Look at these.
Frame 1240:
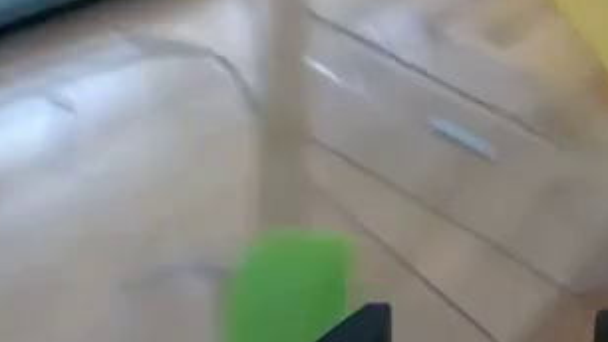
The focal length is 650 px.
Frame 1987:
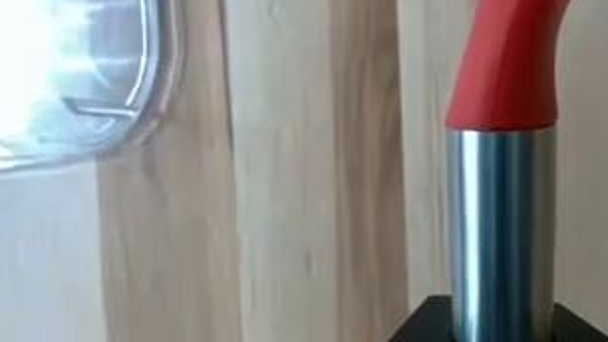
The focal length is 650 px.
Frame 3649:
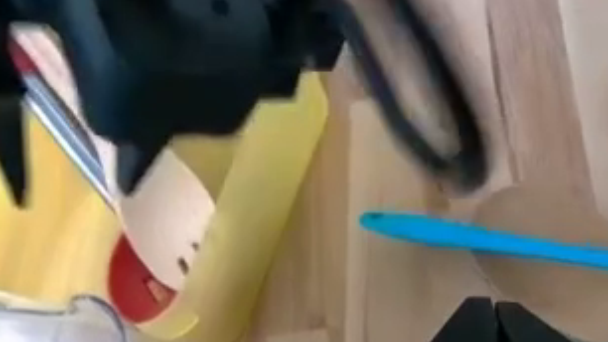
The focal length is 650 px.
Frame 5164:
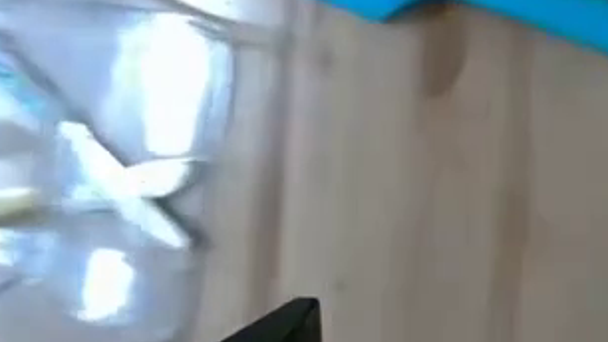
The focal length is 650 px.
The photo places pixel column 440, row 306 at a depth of 197 mm.
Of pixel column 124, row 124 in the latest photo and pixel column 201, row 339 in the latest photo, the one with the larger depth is pixel column 124, row 124 in the latest photo.
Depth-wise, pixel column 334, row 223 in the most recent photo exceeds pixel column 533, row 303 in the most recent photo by 55 mm.
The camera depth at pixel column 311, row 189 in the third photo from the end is 151 mm.
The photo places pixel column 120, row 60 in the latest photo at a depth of 329 mm.
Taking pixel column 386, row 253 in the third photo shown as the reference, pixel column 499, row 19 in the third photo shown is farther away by 54 mm.
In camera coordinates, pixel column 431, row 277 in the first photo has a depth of 307 mm.
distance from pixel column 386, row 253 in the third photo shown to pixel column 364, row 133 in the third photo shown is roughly 82 mm
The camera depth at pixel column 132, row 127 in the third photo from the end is 180 mm.
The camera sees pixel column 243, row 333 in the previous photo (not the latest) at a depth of 347 mm.
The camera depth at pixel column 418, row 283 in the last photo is 204 mm.
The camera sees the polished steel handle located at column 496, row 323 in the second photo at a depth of 75 mm.
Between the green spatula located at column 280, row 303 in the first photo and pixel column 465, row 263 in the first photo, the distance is 142 mm.
